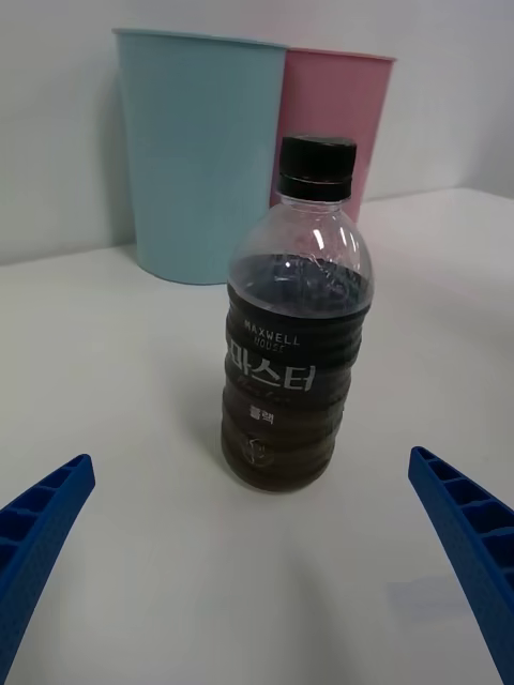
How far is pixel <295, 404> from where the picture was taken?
0.203 m
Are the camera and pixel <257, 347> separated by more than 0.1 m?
Yes
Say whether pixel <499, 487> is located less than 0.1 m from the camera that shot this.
No
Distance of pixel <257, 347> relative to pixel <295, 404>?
0.035 m
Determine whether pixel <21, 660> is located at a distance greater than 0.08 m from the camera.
Yes
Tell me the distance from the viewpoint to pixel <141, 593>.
0.192 m
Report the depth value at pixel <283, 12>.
0.511 m
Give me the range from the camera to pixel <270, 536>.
0.220 m
